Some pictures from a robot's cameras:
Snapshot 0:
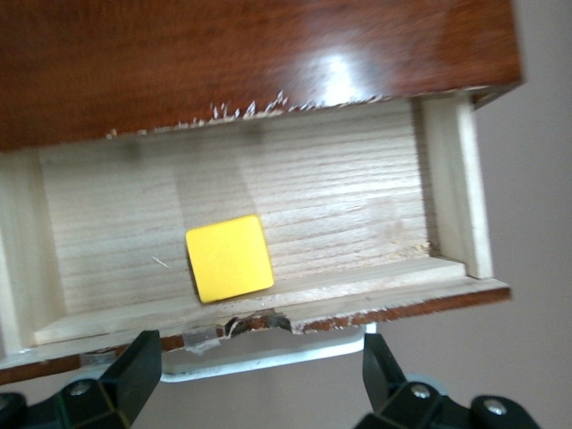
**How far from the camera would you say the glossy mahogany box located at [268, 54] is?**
I'd estimate 18.3 centimeters.

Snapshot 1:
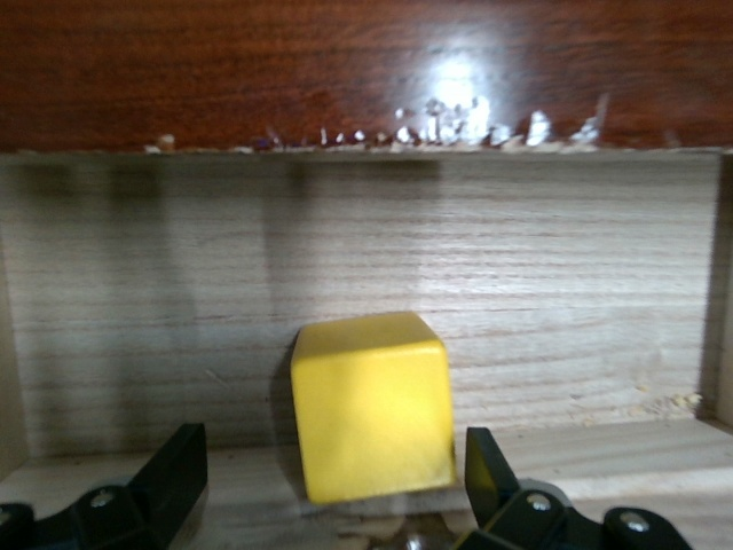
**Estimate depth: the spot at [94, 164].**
16.3 centimeters.

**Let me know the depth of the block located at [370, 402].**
Somewhere near 13.6 centimeters.

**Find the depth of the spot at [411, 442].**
Close to 13.8 centimeters.

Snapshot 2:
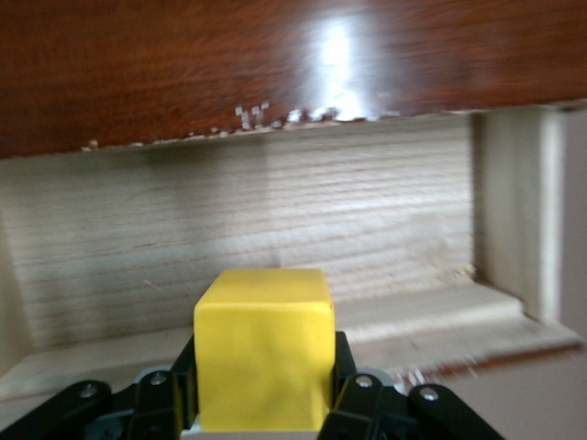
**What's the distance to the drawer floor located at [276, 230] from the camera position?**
The depth is 22.2 centimeters.

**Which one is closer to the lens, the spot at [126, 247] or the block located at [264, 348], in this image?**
That's the block located at [264, 348].

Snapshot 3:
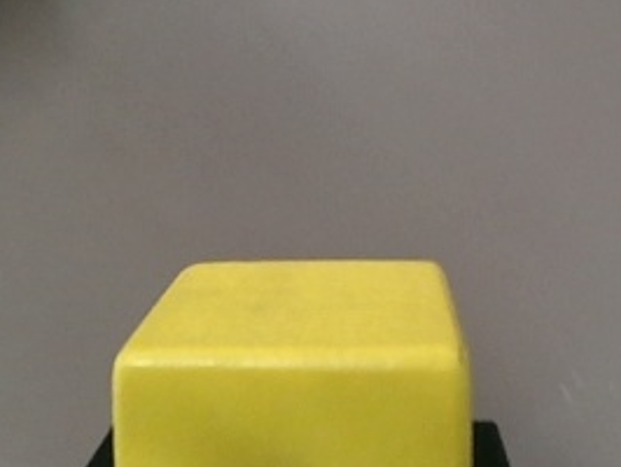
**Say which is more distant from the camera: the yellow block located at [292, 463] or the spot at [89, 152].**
That would be the spot at [89, 152].

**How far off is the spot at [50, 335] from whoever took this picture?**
Estimated at 64.5 centimeters.

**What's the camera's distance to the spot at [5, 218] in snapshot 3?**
About 63.1 centimeters from the camera.

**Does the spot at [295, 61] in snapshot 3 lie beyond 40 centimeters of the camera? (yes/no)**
Yes.

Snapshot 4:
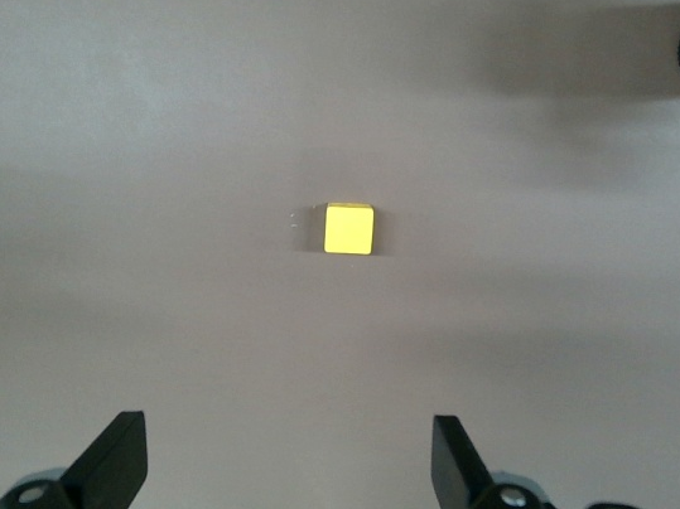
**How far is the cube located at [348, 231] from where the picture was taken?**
Close to 50.7 centimeters.

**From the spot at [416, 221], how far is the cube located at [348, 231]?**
Roughly 10.4 centimeters in a straight line.

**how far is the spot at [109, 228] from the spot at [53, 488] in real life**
I get 51.7 centimeters.

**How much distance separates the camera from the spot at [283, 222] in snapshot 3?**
About 61.2 centimeters from the camera.

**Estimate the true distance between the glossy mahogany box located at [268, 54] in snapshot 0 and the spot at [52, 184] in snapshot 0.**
19.5 centimeters or so.

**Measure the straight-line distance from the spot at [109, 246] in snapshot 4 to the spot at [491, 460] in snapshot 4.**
Best guess: 55.0 centimeters.

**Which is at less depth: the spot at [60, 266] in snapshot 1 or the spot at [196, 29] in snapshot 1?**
The spot at [196, 29] in snapshot 1, it seems.

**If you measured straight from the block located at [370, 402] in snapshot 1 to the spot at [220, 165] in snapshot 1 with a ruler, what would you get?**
Roughly 10.4 centimeters.

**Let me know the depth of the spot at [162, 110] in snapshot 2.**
I'd estimate 12.6 centimeters.

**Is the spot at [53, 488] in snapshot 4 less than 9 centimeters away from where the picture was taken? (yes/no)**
No.

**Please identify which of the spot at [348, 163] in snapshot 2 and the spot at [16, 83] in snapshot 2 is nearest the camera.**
The closer one is the spot at [16, 83] in snapshot 2.

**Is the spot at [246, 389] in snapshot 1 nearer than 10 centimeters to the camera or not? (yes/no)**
No.

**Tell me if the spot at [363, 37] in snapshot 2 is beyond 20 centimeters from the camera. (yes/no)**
No.

